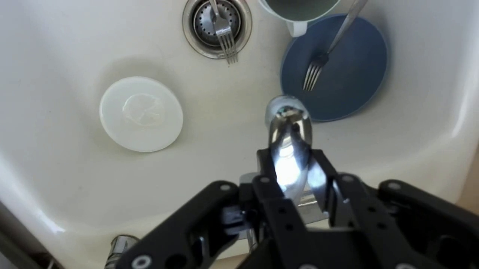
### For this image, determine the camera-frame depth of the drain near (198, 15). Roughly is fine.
44 centimeters

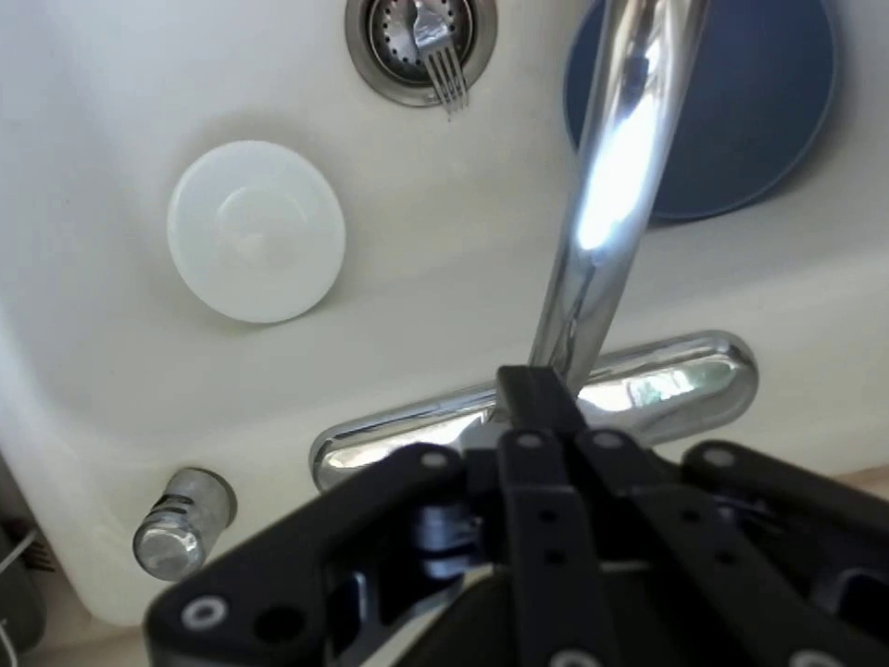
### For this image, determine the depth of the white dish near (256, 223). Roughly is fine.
52 centimeters

